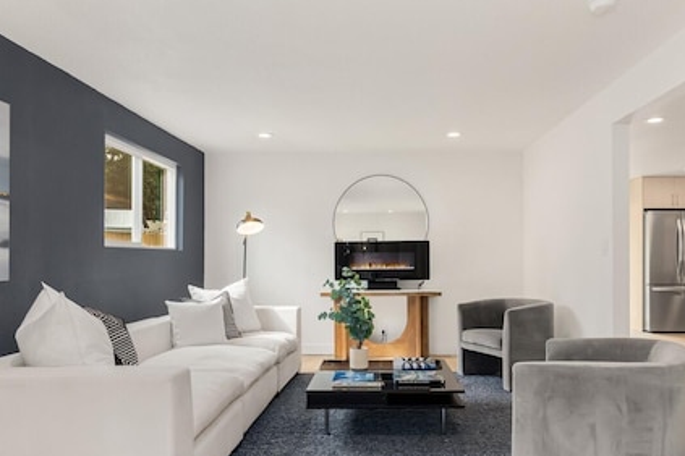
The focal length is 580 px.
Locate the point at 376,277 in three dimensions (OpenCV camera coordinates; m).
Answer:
(0.40, 0.57, 6.55)

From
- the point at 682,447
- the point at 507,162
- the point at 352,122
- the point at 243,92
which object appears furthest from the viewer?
the point at 507,162

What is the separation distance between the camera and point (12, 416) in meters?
2.30

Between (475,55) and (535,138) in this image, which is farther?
(535,138)

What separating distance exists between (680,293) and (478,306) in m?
4.36

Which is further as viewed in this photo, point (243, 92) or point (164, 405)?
point (243, 92)

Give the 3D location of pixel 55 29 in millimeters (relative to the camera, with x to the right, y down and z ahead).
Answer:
(-1539, -1064, 3259)

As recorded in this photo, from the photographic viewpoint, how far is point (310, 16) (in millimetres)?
2990

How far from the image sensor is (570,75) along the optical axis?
3830 mm

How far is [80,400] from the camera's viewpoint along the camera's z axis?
7.58ft

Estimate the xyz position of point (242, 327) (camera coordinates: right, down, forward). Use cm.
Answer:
(-86, 86, 497)

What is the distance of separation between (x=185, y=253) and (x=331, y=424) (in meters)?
3.04

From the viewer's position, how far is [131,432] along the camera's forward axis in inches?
90.2

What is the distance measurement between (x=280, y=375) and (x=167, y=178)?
2.59 meters

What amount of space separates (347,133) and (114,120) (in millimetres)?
2092

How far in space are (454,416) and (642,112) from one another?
2.41 m

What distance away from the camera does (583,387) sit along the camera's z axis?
6.67 ft

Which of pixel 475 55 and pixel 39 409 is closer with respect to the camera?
pixel 39 409

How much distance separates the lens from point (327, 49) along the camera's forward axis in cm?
343

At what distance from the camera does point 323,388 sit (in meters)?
3.49

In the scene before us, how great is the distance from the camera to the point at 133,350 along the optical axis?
3.39 m

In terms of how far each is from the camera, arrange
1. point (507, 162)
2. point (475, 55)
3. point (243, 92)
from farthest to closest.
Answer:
point (507, 162)
point (243, 92)
point (475, 55)

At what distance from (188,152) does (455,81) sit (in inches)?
133
